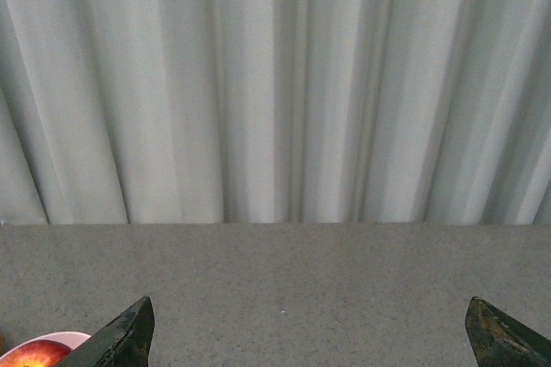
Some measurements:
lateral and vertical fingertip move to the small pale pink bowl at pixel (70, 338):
0.226m left, 0.247m down
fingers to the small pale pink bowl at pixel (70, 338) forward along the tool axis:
0.216m
